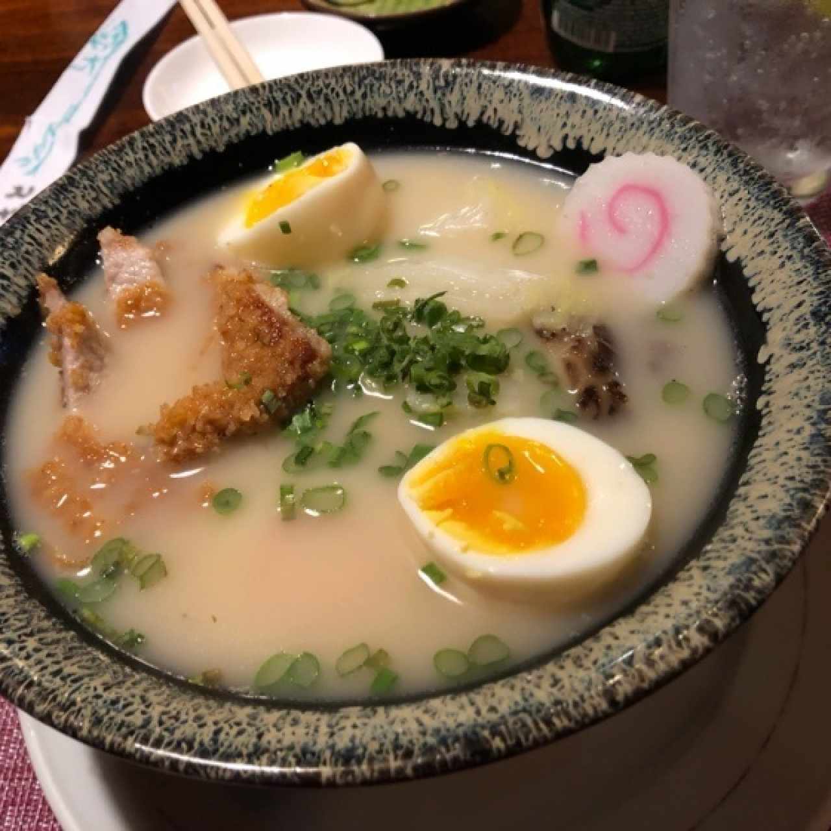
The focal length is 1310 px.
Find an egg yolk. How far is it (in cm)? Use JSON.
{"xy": [501, 495], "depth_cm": 28.4}
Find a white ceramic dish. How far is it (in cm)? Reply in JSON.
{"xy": [267, 52], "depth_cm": 53.5}
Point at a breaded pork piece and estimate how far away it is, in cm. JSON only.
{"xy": [248, 370], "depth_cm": 31.9}
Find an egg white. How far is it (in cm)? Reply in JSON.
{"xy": [570, 555], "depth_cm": 27.0}
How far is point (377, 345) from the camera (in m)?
0.334
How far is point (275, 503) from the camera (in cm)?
30.9
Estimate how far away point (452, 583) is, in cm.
28.7
